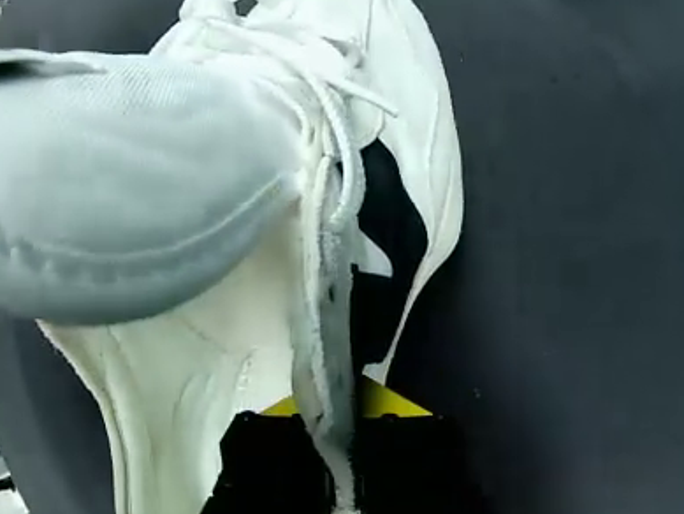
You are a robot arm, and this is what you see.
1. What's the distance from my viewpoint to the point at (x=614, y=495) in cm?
15.0 centimeters
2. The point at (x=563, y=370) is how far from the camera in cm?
16.8 centimeters
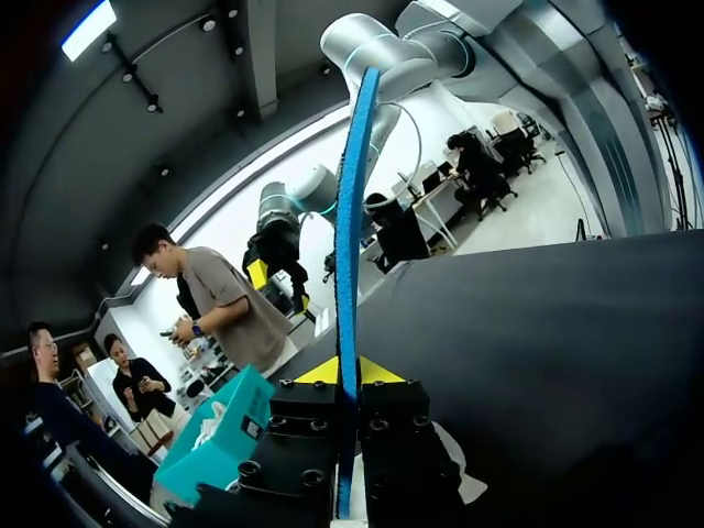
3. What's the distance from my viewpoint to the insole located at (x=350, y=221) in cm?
8.1 centimeters
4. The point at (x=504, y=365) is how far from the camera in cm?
22.5 centimeters
